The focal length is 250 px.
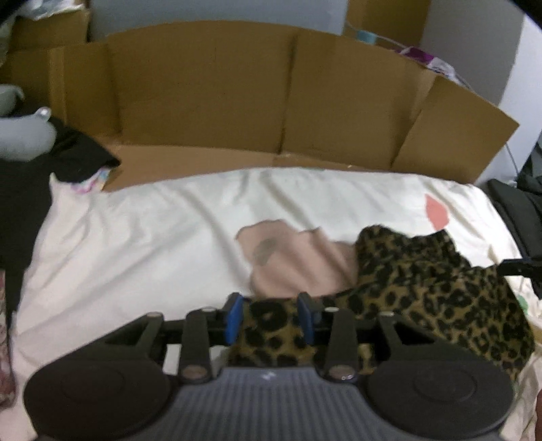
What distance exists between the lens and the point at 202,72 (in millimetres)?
304

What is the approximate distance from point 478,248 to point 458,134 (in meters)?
0.200

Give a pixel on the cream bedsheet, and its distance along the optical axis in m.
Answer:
[136, 237], 0.231 m

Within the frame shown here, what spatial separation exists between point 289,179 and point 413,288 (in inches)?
8.04

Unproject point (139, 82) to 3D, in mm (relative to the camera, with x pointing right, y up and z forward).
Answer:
(-210, 251, 304)

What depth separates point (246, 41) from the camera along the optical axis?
0.268 metres

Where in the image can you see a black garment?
[68,149]

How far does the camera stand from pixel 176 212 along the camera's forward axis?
0.260m

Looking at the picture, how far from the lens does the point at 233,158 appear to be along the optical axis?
38.7 cm

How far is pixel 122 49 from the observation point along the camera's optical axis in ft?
0.829

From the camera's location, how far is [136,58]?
27.1 centimetres

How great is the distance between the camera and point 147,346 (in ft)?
0.223

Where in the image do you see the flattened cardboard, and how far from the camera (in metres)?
(203, 102), 0.343 metres

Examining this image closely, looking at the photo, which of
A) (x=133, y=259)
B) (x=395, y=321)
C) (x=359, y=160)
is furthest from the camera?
(x=359, y=160)

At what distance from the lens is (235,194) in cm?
28.7

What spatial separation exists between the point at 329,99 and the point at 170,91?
0.249 m

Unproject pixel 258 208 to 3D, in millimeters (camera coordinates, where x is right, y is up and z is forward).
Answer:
(-13, 33, 278)

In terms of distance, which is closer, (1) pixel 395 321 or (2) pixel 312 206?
(1) pixel 395 321

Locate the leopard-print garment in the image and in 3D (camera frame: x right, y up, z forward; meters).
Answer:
(423, 288), at (0.138, -0.045, 0.191)

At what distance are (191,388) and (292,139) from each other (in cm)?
39.5

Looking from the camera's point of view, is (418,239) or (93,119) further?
(93,119)
